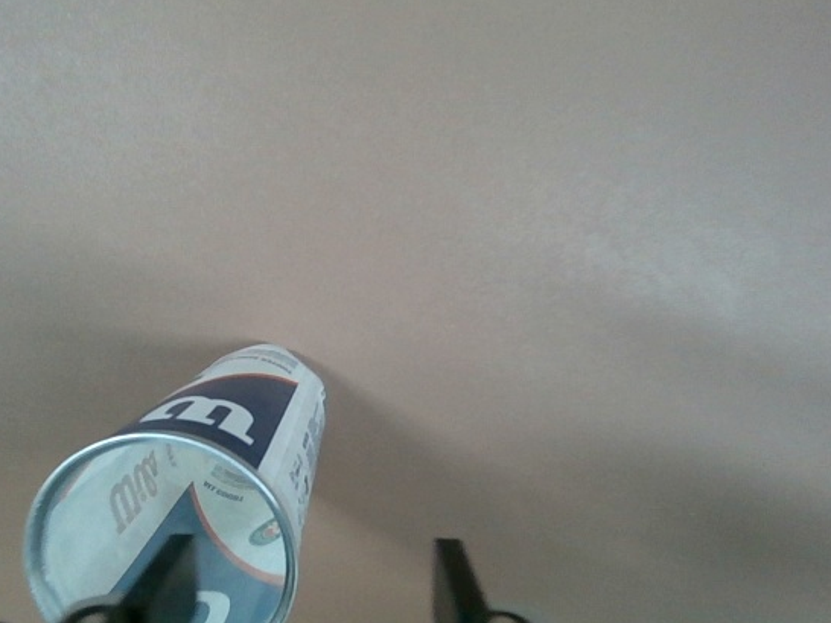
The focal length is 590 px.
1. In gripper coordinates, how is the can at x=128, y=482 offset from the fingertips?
3 inches to the left, 0 inches up and 2 inches forward in the hand's frame.
